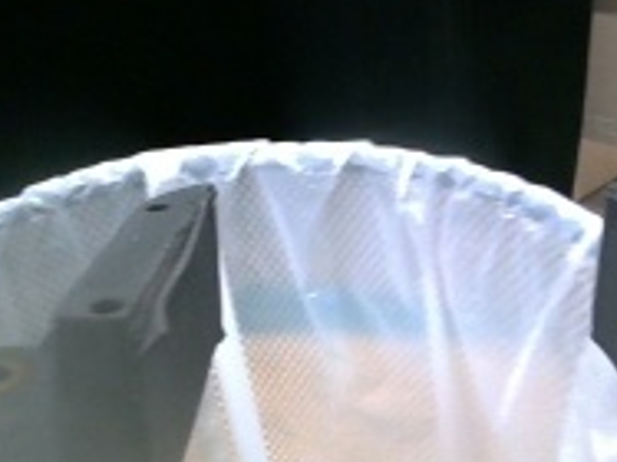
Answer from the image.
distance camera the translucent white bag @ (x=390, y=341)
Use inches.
10.7 in.
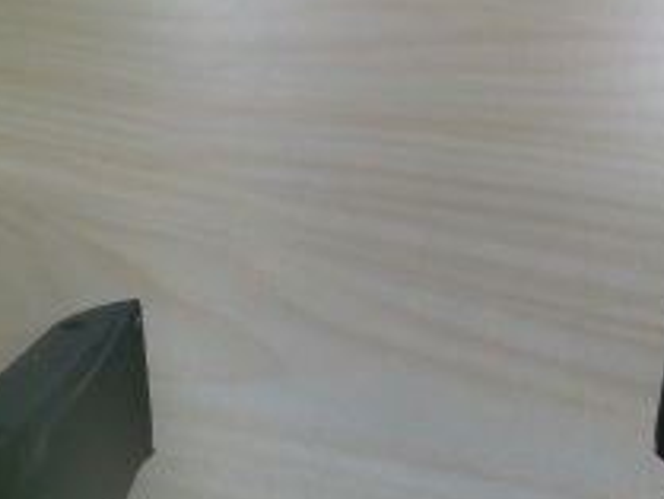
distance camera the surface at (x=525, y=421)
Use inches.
6.1 in.
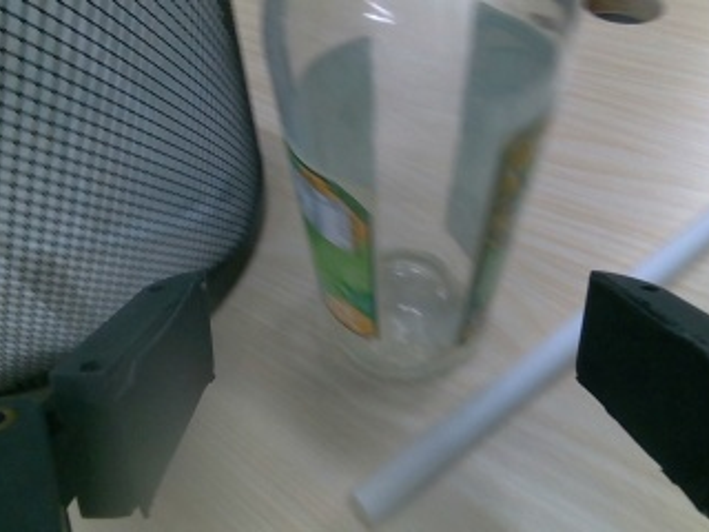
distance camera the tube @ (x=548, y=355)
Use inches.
7.3 in.
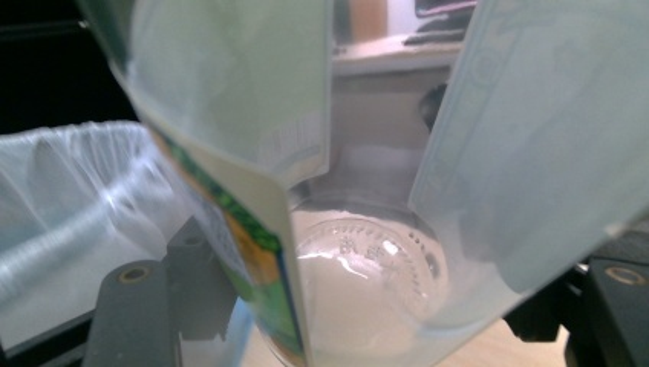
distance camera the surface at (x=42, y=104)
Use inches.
47.0 in.
